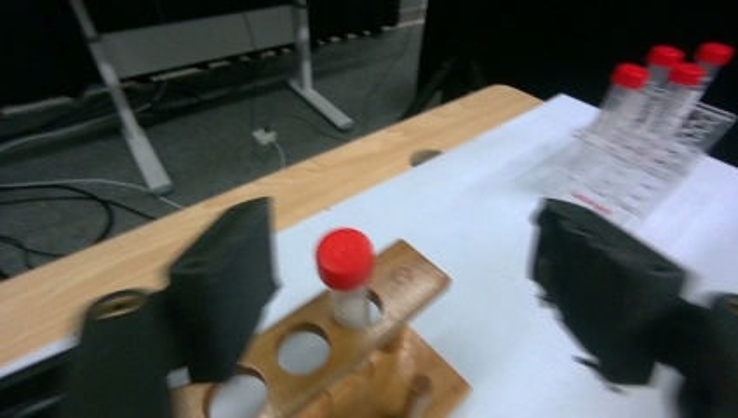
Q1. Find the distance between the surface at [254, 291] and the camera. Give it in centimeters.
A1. Approximately 8.2 centimeters.

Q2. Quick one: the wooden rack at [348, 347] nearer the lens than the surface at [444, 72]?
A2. Yes.

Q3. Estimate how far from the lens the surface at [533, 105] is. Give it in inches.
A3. Maybe 21.6 inches.

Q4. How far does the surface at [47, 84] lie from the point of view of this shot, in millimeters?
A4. 1568 millimeters from the camera.

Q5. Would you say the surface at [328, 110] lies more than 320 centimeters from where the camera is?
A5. No.

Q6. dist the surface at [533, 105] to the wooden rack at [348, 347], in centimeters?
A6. Best guess: 50.8 centimeters.

